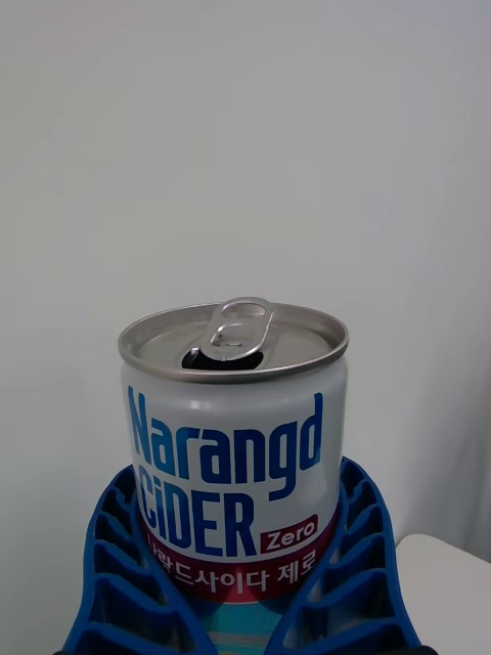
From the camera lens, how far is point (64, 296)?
0.19m

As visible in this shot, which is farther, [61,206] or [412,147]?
[412,147]

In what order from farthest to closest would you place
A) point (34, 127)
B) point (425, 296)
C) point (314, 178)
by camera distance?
point (425, 296) > point (314, 178) > point (34, 127)

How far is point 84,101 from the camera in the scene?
18.5cm

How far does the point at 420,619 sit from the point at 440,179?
1.692 ft

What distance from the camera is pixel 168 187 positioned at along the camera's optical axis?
0.22 meters

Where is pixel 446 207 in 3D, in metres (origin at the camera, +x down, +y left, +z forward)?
(-0.140, -0.232, 0.457)

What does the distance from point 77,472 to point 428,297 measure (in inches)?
16.31

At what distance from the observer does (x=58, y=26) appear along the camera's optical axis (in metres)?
0.17

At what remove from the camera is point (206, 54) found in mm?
224

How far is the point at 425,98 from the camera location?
384 millimetres

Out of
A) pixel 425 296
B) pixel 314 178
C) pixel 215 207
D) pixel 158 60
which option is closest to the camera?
pixel 158 60

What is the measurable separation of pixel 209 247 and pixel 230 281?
0.093ft

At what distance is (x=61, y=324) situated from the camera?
0.638 feet

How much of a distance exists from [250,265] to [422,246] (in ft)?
0.85

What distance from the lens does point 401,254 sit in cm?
41.2

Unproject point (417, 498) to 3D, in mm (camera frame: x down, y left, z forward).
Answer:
(241, -248, 569)

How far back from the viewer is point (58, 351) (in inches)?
7.68

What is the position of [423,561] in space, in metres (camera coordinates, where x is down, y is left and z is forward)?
(0.325, -0.252, 0.558)

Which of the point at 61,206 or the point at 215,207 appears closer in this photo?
the point at 61,206

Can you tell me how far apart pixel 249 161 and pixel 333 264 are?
121mm

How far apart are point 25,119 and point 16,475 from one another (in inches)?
6.44

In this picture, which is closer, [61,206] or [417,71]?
[61,206]
